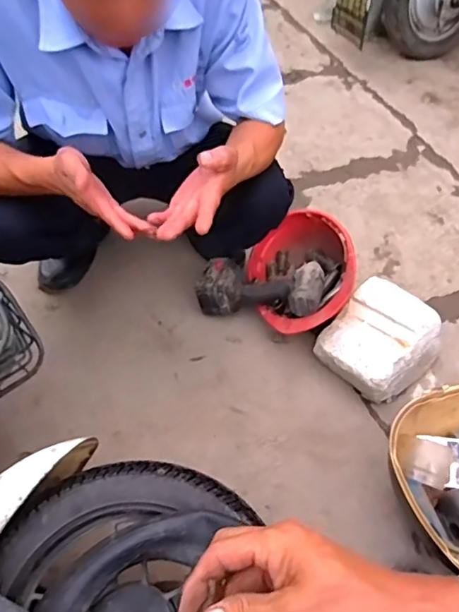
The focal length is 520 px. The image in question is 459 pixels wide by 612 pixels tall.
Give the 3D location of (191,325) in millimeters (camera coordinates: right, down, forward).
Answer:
(-73, 43, 1054)

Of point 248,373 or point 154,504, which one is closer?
point 154,504

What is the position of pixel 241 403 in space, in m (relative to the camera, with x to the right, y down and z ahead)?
(0.024, 0.181, 0.945)

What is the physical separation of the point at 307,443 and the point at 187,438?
20.8cm

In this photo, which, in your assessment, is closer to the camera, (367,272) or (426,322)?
(426,322)

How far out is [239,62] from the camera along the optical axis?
2.578ft

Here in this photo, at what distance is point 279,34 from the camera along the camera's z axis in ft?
6.296

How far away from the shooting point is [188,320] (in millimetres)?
1060

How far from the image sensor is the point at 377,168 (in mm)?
1435

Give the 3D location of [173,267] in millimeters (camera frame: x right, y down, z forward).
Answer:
(-117, -79, 1135)

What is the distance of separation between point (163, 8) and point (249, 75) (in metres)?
0.209

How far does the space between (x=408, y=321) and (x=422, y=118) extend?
0.897 meters

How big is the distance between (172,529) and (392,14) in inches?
65.54

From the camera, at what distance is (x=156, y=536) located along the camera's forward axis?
1.756ft

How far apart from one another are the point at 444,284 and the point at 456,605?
0.971 metres

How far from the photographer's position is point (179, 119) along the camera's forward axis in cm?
82.8

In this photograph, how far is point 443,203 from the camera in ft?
4.400

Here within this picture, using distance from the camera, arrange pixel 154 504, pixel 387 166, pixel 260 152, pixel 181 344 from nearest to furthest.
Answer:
pixel 154 504, pixel 260 152, pixel 181 344, pixel 387 166

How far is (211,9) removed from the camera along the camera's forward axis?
741 millimetres

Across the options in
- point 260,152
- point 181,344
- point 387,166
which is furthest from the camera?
point 387,166

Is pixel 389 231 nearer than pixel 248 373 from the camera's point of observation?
No

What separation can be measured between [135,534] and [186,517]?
0.055 meters

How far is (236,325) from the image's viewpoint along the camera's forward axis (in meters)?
1.056
